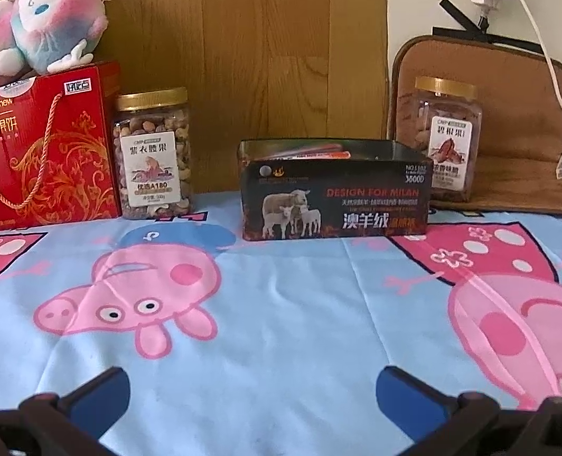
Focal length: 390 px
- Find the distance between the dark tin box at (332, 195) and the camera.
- Approximately 15.0 inches.
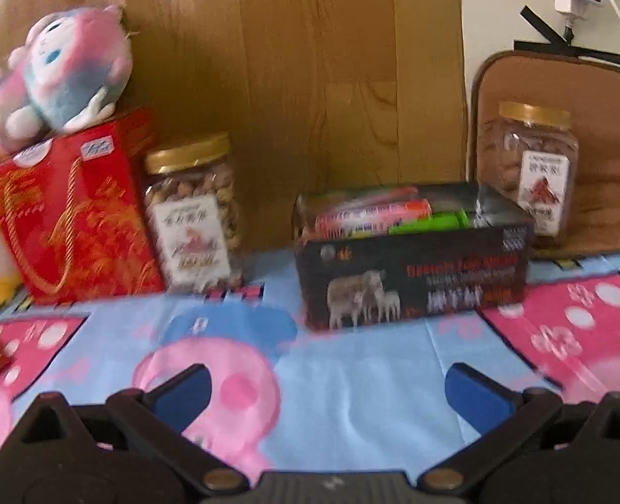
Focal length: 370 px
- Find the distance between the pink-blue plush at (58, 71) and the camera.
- Approximately 10.8 inches.
